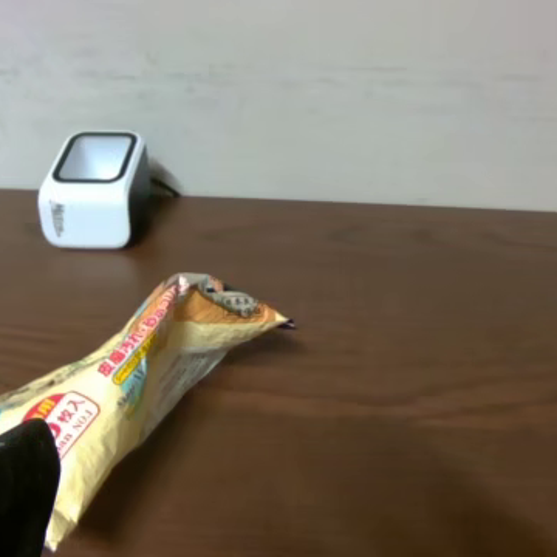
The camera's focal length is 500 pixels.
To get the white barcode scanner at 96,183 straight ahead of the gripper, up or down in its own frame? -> Down.
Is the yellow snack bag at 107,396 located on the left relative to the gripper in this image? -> Yes.
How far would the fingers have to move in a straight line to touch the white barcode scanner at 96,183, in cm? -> 44.8 centimeters.
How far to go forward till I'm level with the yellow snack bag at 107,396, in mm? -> 118 millimeters.
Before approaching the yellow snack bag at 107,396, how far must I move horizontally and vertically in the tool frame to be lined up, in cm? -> Left 9.3 centimeters and down 7.8 centimeters.
